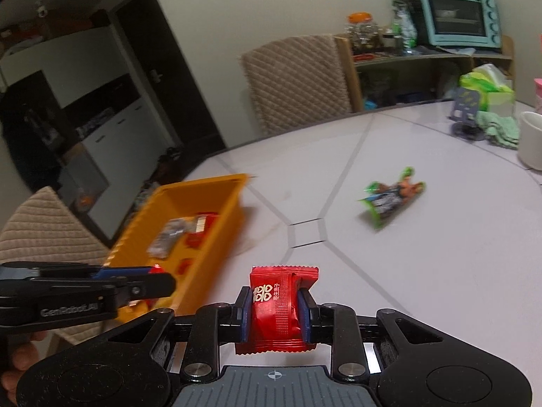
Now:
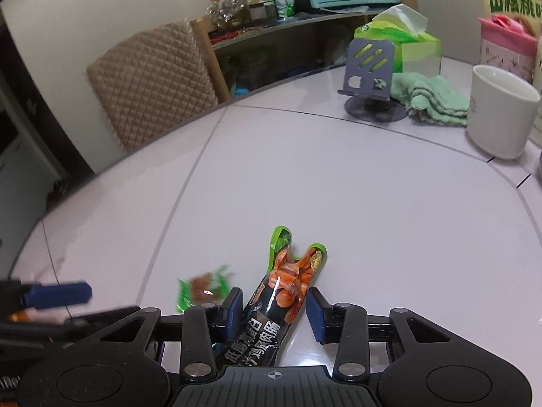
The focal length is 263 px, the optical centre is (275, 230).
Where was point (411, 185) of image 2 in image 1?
[479, 171]
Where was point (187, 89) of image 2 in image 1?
[326, 92]
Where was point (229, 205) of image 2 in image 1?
[386, 163]
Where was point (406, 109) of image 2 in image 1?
[484, 134]
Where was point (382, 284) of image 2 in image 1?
[460, 204]
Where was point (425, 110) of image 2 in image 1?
[494, 136]
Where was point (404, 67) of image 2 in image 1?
[489, 107]
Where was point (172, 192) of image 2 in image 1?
[348, 152]
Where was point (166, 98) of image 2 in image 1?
[308, 95]
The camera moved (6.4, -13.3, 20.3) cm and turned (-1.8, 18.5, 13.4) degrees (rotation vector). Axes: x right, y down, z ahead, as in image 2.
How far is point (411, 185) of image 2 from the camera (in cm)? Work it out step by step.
Match in image 1: (479, 171)
Lens distortion: too large to triangulate
Depth by eye ≈ 21.6 cm
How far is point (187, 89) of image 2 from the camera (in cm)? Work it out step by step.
Match in image 1: (326, 92)
Lens distortion: too large to triangulate
Depth by eye ≈ 83.8 cm
